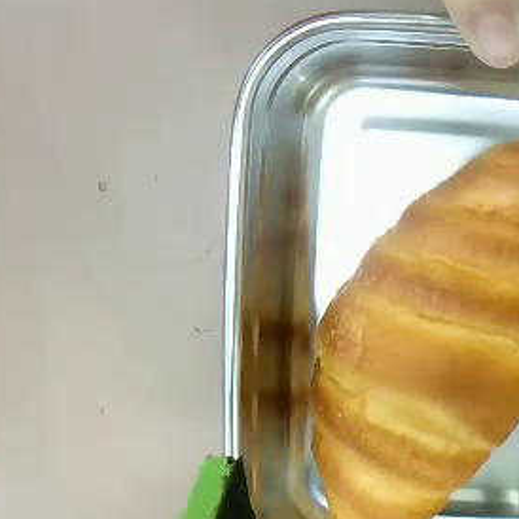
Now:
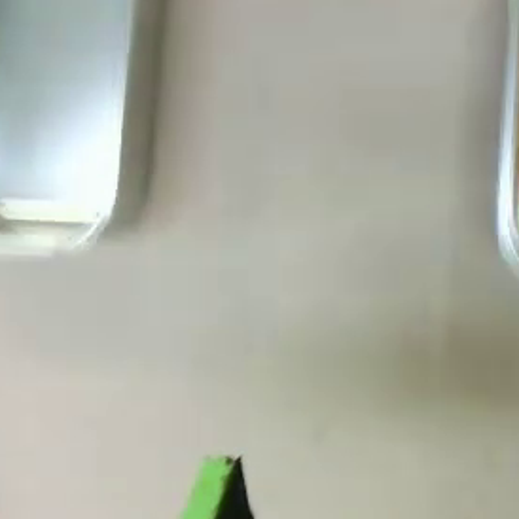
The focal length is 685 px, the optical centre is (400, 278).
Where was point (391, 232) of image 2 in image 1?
[173, 487]
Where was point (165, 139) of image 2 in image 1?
out of view
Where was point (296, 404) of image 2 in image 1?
out of view
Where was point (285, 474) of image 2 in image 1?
out of view
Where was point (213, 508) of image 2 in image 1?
on the gripper
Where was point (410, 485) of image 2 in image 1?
out of view
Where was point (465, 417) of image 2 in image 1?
out of view
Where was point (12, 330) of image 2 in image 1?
out of view
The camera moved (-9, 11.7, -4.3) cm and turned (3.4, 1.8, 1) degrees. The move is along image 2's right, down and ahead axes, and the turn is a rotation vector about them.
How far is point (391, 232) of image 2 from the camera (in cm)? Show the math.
In image 1: (173, 487)
Lens distortion: too large to triangulate
Depth by eye ≈ 28.4 cm
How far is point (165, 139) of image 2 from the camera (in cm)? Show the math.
In image 1: out of view, so can't triangulate
Depth by eye ≈ 27.9 cm
